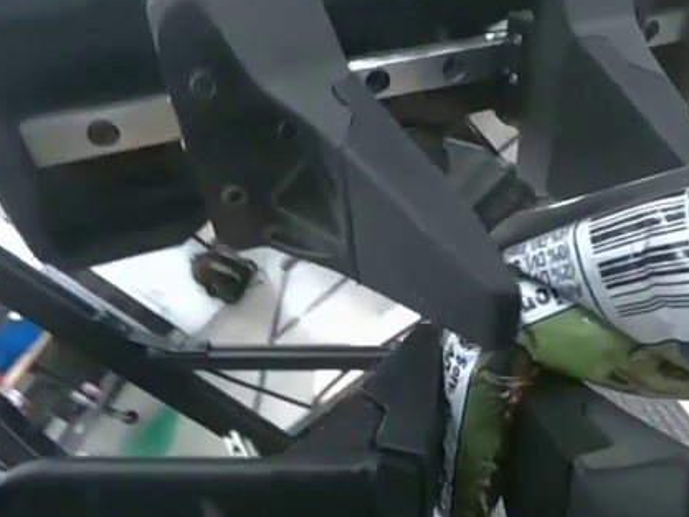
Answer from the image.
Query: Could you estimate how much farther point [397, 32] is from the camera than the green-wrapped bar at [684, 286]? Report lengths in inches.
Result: 2.6
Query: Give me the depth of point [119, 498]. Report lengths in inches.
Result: 1.5
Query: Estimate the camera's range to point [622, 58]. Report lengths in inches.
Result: 4.0
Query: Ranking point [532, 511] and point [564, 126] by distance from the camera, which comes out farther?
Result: point [564, 126]
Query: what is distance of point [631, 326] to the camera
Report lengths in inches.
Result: 2.8
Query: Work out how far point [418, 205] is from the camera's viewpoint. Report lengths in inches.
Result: 3.2
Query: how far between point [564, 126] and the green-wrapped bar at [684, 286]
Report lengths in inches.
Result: 2.7
